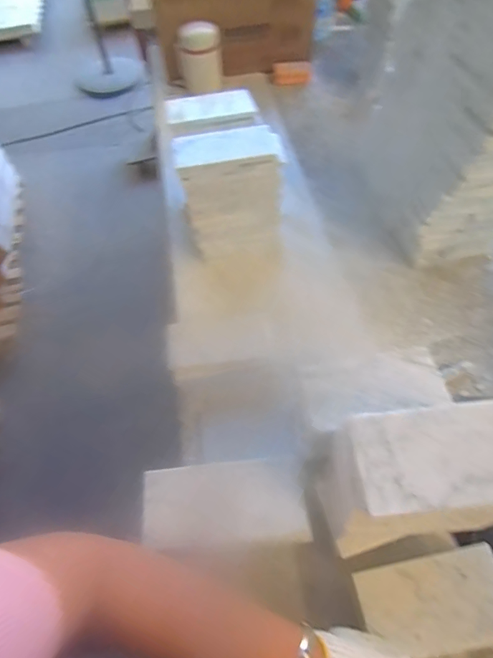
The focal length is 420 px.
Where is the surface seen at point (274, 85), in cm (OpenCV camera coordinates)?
(7.3, -64.6, 110.7)

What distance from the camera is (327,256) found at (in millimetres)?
762

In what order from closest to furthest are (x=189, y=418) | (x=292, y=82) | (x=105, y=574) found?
(x=105, y=574)
(x=189, y=418)
(x=292, y=82)

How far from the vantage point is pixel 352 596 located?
41.8 centimetres

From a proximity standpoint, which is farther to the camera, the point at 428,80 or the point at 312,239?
the point at 312,239

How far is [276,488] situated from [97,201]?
191.0 centimetres

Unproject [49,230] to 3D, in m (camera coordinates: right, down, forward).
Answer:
(-0.944, -0.471, 1.994)

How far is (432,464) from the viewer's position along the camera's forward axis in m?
0.320

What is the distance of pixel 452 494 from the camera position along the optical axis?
0.992 feet

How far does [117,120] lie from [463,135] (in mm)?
2202

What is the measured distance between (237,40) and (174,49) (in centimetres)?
15.7

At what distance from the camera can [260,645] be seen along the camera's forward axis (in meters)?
0.397

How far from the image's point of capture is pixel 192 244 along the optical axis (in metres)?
0.743

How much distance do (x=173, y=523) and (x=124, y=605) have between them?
10.5 centimetres

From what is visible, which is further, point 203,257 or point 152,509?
point 203,257

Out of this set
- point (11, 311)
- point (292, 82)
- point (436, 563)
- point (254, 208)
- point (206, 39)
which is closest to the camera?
point (436, 563)

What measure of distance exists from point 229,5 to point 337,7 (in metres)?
0.493

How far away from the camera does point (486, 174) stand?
608 millimetres

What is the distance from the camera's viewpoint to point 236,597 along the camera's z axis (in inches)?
16.29

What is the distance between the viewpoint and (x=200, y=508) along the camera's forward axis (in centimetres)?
43.6

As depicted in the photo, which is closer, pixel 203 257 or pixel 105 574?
pixel 105 574

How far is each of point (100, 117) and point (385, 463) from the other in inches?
104.22

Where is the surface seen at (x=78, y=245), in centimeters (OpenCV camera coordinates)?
(-80.1, -39.8, 198.9)
